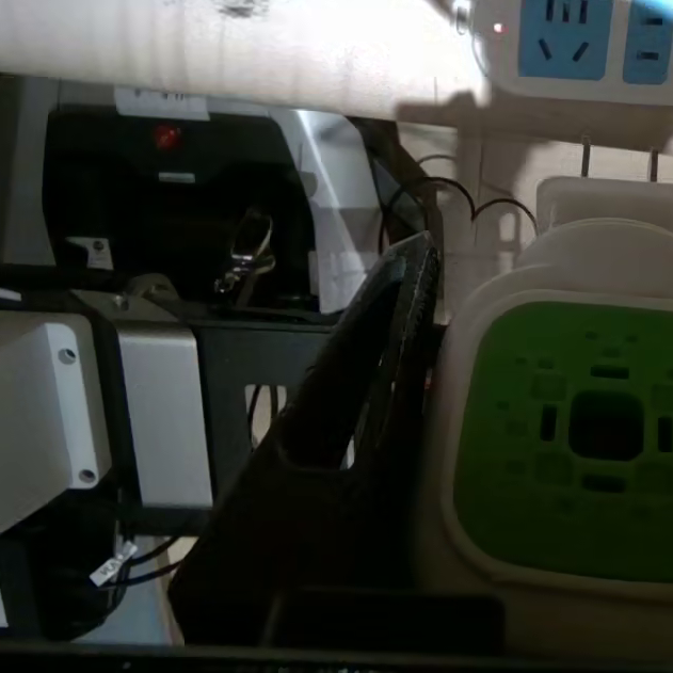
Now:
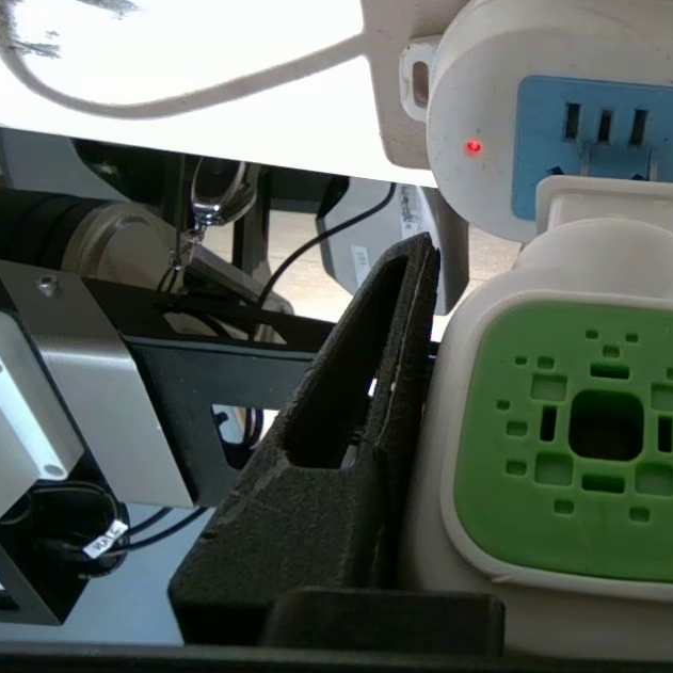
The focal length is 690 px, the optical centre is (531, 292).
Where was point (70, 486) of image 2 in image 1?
[91, 502]
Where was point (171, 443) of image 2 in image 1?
[206, 429]
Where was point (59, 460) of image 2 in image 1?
[95, 463]
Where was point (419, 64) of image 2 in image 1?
[461, 7]
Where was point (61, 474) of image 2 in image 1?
[92, 480]
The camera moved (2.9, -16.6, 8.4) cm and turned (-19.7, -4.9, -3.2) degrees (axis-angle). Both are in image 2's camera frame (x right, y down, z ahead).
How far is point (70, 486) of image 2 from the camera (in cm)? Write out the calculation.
Same point in image 1: (91, 502)
Lens distortion: small
With the camera's turn undone = (91, 502) rotated by (19.7, 4.9, 3.2) degrees = (180, 234)
Disparity in y = 234 − 486 = -252 px
Pixels from centre = 234 − 292 = -58 px
Depth = (focal length × move down − pixels from centre × move ahead) / disparity = (690 × (-16.6) − (-58) × 8.4) / (-252) = (-11454 − (-487.2)) / (-252) = -10966.8 / (-252) = 43.5 cm
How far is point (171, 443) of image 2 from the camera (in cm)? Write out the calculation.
Same point in image 1: (206, 429)
Lens distortion: small
With the camera's turn undone = (206, 429) rotated by (19.7, 4.9, 3.2) degrees = (277, 173)
Disparity in y = 173 − 443 = -270 px
Pixels from centre = 173 − 292 = -119 px
Depth = (focal length × move down − pixels from centre × move ahead) / disparity = (690 × (-16.6) − (-119) × 8.4) / (-270) = (-11454 − (-999.6)) / (-270) = -10454.4 / (-270) = 38.7 cm
